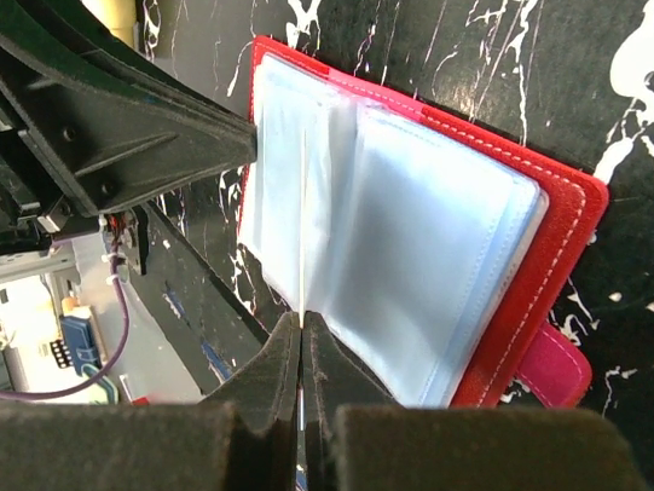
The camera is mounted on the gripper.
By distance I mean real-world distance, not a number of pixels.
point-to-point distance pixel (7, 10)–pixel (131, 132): 2 in.
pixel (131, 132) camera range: 8 in.
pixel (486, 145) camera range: 5 in.
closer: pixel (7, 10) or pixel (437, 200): Pixel (437, 200).
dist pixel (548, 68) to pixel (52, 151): 7 in.
